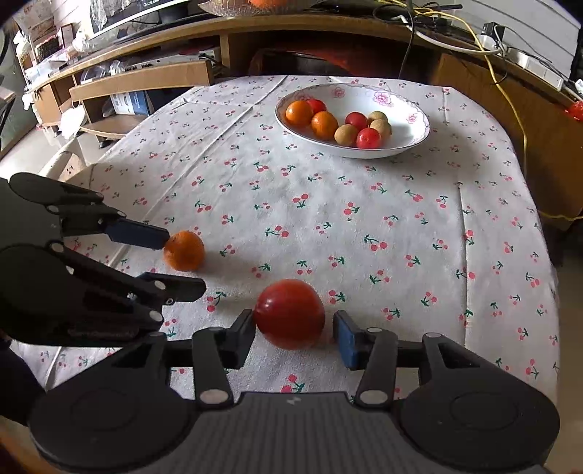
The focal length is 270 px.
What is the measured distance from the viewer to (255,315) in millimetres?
137

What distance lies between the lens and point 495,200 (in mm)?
233

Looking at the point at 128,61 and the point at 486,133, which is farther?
the point at 128,61

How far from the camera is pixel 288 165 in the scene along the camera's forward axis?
0.28 metres

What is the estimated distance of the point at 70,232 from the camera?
0.435 feet

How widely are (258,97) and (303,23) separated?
0.16 meters

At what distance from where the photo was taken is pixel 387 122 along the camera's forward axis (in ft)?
0.89

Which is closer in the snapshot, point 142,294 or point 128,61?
point 142,294

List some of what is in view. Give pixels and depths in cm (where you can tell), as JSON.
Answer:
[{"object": "orange", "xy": [183, 251], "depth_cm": 19.0}, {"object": "bowl", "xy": [407, 140]}, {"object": "red tomato", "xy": [289, 313], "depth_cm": 12.9}, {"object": "yellow cable", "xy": [508, 99]}]

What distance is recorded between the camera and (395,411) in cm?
5.1

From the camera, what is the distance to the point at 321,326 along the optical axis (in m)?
0.13

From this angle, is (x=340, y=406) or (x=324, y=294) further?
(x=324, y=294)

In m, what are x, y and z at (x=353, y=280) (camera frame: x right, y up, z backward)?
(0.044, -0.020, -0.195)

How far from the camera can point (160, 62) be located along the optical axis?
1.574ft

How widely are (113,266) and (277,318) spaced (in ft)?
0.59

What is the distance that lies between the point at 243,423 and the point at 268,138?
319 millimetres

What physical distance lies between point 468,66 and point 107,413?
0.55 meters

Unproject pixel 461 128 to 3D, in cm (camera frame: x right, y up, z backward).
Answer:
(25.2, 18.6, -31.8)
